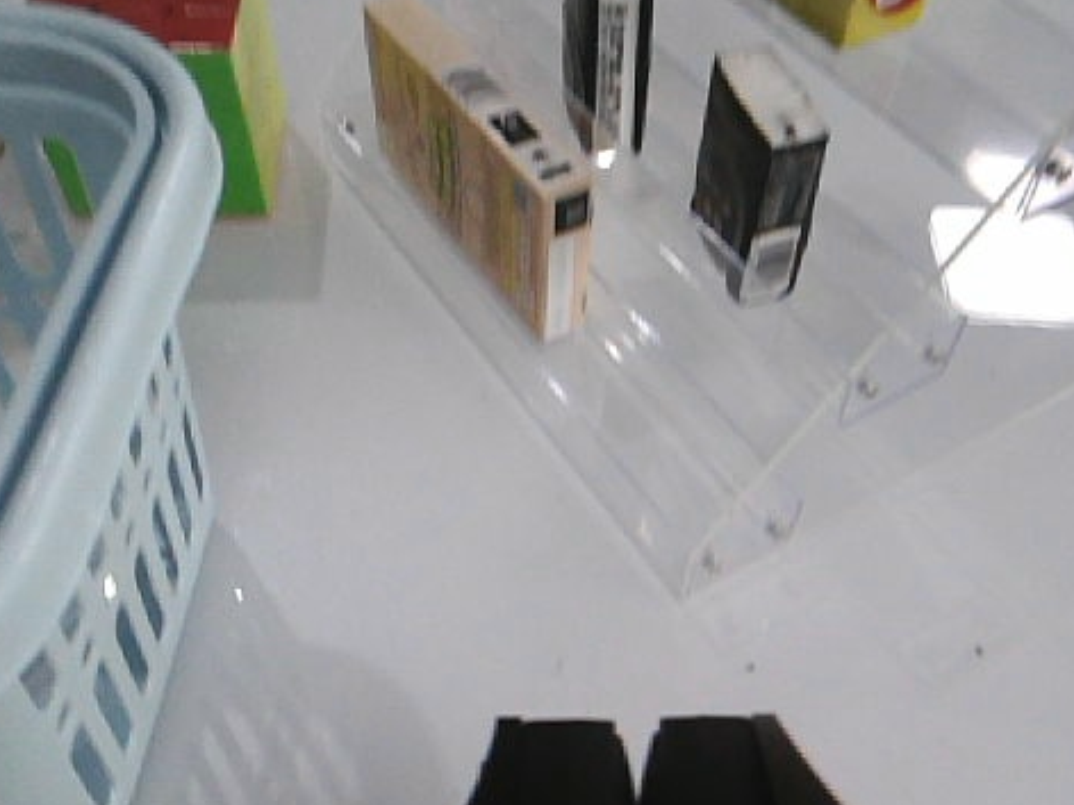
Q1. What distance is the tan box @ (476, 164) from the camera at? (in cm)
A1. 46.5

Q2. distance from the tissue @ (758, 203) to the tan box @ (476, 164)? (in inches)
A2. 5.6

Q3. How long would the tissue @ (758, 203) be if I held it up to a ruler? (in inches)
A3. 3.2

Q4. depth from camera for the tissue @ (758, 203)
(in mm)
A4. 377

